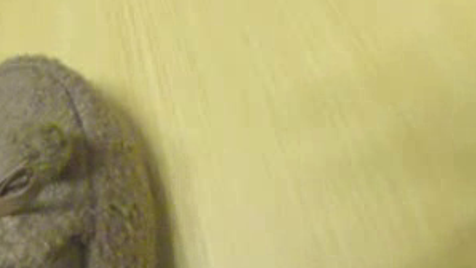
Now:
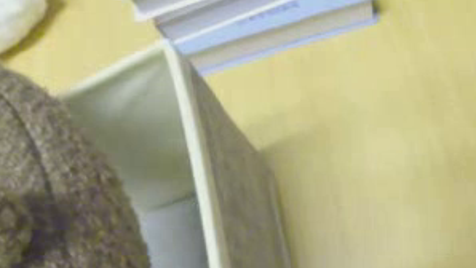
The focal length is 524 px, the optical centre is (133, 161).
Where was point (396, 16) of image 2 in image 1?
out of view
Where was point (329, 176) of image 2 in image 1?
out of view
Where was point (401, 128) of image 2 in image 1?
out of view
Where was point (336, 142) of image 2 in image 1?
out of view
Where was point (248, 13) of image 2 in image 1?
out of view
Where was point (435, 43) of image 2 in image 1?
out of view
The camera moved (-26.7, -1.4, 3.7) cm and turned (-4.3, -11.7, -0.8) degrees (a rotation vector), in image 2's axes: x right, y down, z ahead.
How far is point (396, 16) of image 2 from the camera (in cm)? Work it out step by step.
Same point in image 1: out of view, so can't triangulate
Depth ≈ 33.3 cm
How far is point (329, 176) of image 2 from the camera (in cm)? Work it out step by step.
Same point in image 1: out of view, so can't triangulate
Depth ≈ 32.0 cm
